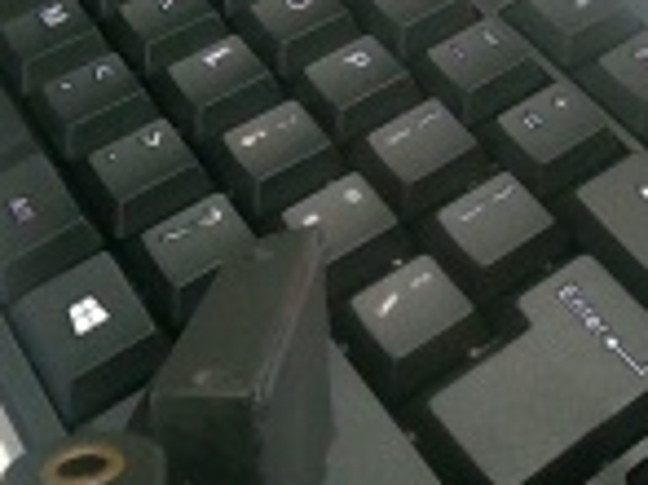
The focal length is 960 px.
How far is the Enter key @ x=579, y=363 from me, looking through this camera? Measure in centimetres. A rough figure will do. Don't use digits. Thirteen centimetres
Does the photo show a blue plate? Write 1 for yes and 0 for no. 0
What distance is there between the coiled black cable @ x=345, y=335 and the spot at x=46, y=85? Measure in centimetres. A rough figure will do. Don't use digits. Not in this picture
